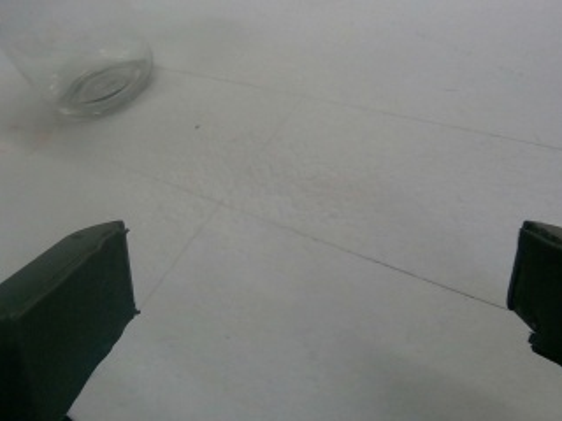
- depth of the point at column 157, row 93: 27.3 cm.
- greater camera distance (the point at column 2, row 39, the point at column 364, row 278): The point at column 2, row 39.
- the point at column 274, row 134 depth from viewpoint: 22.7 cm.
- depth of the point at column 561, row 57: 22.8 cm.
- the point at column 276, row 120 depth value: 23.5 cm.
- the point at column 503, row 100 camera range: 21.4 cm.
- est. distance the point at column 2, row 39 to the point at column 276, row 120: 31.4 cm.
